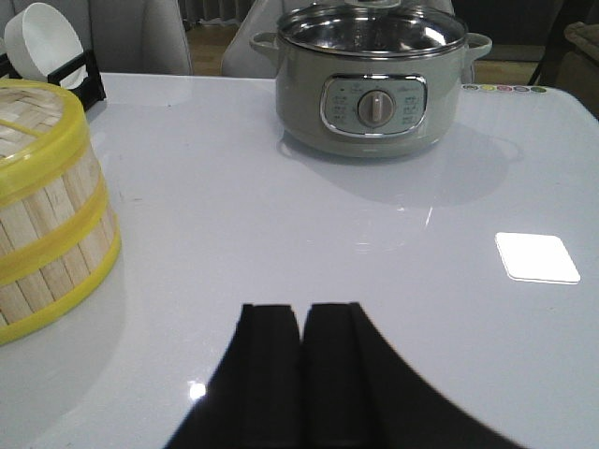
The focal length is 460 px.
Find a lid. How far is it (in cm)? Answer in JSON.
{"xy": [350, 30], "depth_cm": 65.1}
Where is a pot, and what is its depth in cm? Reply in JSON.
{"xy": [369, 75], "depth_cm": 50.3}
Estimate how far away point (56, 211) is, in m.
0.354
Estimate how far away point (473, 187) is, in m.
0.544
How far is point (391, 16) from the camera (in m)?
0.614
